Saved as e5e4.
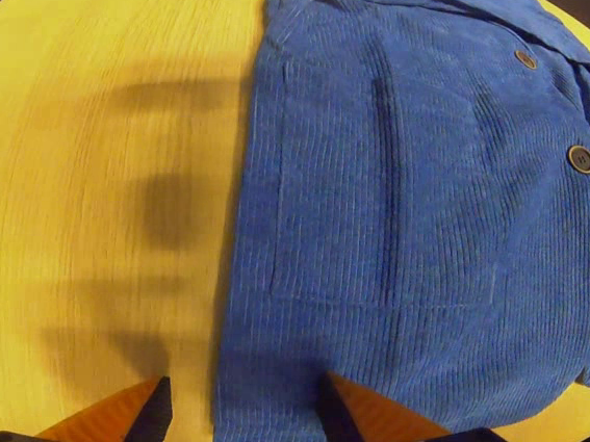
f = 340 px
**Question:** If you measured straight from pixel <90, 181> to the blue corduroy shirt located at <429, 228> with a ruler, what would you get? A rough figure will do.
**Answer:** 0.18 m

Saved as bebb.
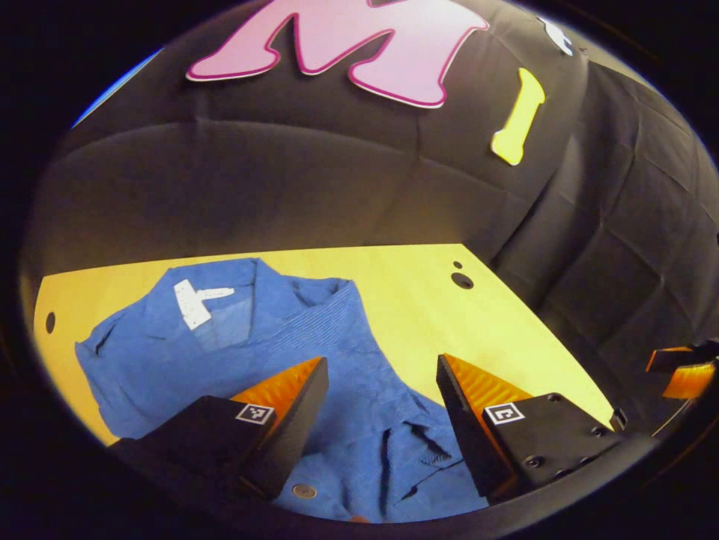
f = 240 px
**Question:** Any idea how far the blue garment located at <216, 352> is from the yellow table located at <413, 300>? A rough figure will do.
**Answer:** 0.28 m

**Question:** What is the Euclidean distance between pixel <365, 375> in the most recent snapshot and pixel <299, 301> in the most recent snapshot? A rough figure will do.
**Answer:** 0.14 m

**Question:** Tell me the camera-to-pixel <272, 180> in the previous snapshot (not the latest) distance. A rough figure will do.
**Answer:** 0.16 m

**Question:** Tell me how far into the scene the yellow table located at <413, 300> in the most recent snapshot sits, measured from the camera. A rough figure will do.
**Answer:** 0.35 m

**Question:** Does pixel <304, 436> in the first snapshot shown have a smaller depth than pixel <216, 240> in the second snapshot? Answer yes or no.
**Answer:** yes

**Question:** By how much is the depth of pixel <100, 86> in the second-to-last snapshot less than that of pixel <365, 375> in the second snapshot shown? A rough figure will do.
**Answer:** 0.05 m

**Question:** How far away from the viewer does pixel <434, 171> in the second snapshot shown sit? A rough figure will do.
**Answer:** 0.36 m

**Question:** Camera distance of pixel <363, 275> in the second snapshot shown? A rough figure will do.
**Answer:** 0.38 m

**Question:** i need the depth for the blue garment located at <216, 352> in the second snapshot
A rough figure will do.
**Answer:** 0.22 m

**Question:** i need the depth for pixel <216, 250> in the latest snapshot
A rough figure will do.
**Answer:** 0.34 m

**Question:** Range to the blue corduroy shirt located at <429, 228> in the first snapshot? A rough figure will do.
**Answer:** 0.16 m

